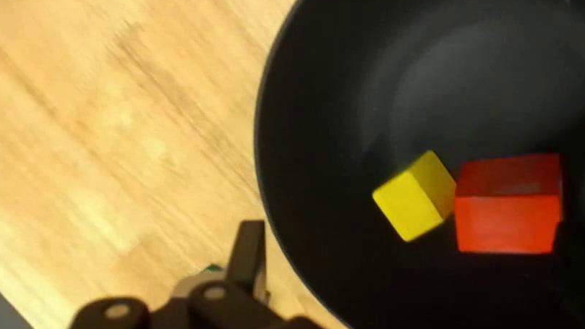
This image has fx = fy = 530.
Input: What's the distance to the yellow block at <408, 202> from the camera position?
1) 0.228 meters
2) 0.159 meters
Output: 1) 0.228 meters
Input: Find the distance between the red block at <506, 222> and pixel <38, 116>.
1) 0.263 meters
2) 0.478 meters
Output: 1) 0.263 meters
Input: In this picture, how far from the camera is the black bowl at <489, 70>?
1) 0.224 meters
2) 0.365 meters
Output: 1) 0.224 meters
Input: At what distance from the camera does the red block at <506, 222> appear?
1) 0.140 meters
2) 0.203 meters
Output: 2) 0.203 meters
Input: camera to pixel <96, 174> distance pls
1) 0.316 meters
2) 0.475 meters
Output: 1) 0.316 meters
Input: From where the camera stands, is pixel <81, 236> or pixel <549, 23> closer?
1) pixel <81, 236>
2) pixel <549, 23>
Output: 2) pixel <549, 23>
